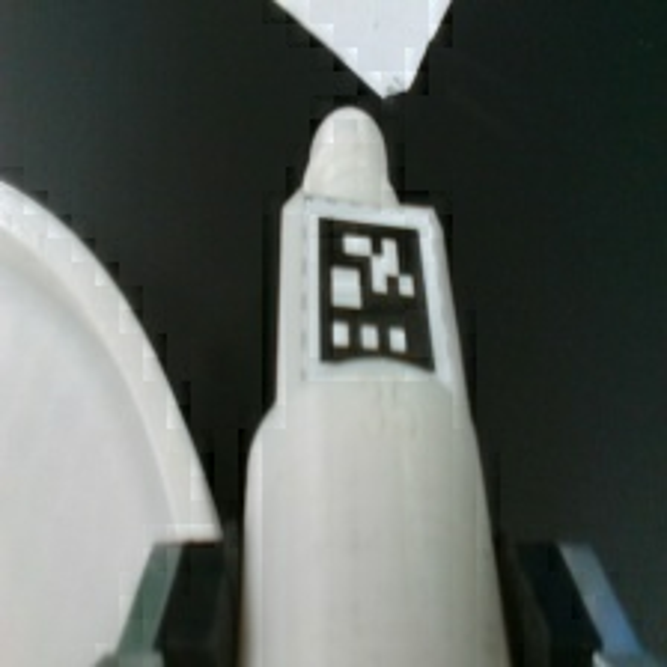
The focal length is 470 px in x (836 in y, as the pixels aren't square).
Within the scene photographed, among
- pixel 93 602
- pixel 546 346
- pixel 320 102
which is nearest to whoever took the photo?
pixel 93 602

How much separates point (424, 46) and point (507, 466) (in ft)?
0.27

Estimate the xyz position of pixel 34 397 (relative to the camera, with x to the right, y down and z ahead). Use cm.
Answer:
(-7.4, 1.0, 11.5)

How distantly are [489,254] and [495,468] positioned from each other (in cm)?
3.5

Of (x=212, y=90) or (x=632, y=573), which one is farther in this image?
(x=212, y=90)

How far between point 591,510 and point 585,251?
0.139 feet

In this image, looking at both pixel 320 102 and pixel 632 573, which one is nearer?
pixel 632 573

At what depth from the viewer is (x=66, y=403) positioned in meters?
0.11

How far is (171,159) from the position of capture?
0.464ft

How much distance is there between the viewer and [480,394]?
0.12m

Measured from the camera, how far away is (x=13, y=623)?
10.1 centimetres

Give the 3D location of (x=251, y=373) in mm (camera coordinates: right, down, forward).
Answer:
(-22, 7, 121)

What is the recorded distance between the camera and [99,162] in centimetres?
14.2

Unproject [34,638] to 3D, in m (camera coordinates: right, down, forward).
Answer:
(-0.065, 0.037, 0.101)

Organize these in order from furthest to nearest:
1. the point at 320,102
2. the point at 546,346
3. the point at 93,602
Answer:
the point at 320,102 > the point at 546,346 > the point at 93,602

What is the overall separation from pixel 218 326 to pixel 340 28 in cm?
7.1

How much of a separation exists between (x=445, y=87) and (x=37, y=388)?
0.12 metres

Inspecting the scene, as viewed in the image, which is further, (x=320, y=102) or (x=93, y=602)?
(x=320, y=102)

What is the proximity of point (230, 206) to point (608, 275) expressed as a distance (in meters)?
0.11

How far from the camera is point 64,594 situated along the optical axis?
4.06 inches

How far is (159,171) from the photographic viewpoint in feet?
0.46

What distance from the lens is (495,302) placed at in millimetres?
127

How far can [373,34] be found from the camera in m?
0.15
